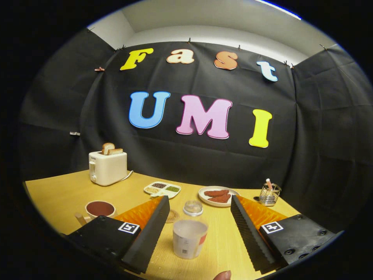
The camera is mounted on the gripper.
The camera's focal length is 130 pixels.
The range from the camera to the divided tray near (x=162, y=188) is 21.3 in.
From the viewpoint of this photo, the woven coaster near (x=172, y=215) is 12.9 in away.
The camera is separated from the surface at (x=195, y=135) by 32.4 in.
In the real scene, the woven coaster near (x=172, y=215) and the divided tray near (x=162, y=188) are separated by 8.8 in, point to point.
